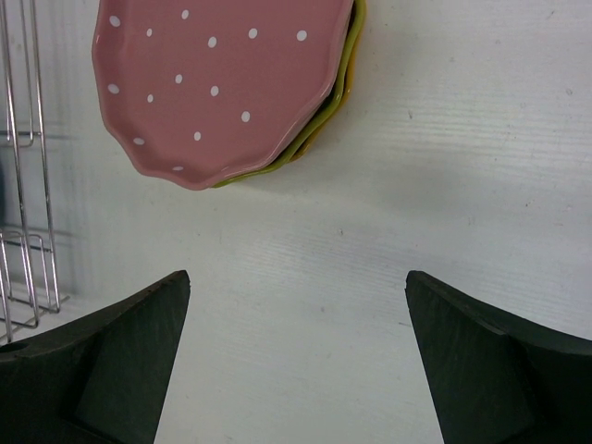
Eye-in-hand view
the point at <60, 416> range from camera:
7.0 cm.
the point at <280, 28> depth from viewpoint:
20.3 cm.
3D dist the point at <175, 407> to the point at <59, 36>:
36.5 cm.
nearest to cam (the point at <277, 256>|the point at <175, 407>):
The point at <277, 256>.
